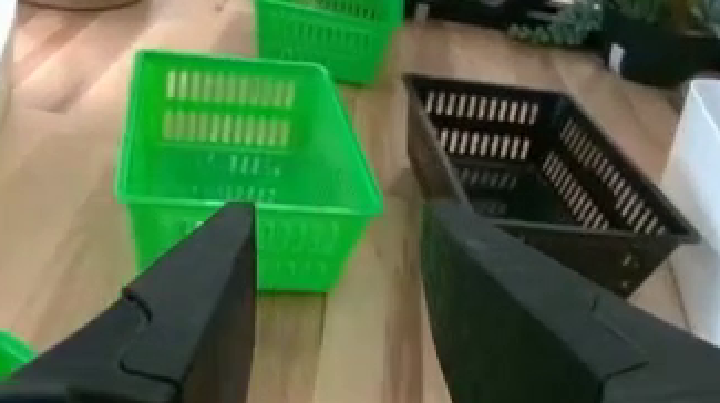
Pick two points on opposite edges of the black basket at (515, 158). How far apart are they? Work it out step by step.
True span: about 15.6 cm
Edges: (410, 103), (687, 243)
Apparent span = sqrt((687 - 410)^2 + (243 - 103)^2) = 310 px
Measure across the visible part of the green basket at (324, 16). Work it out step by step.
True span: about 10.5 cm
Edges: (255, 3), (392, 31)
Apparent span = sqrt((392 - 255)^2 + (31 - 3)^2) = 140 px
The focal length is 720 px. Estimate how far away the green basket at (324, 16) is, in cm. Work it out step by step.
Depth = focal length * true span / apparent span = 720 * 10.5 / 140 = 54.0 cm
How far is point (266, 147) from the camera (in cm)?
43.8
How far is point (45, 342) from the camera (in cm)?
29.4
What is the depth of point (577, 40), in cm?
71.8
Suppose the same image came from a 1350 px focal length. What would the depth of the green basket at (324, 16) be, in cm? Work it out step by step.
Depth = focal length * true span / apparent span = 1350 * 10.5 / 140 = 101.2 cm
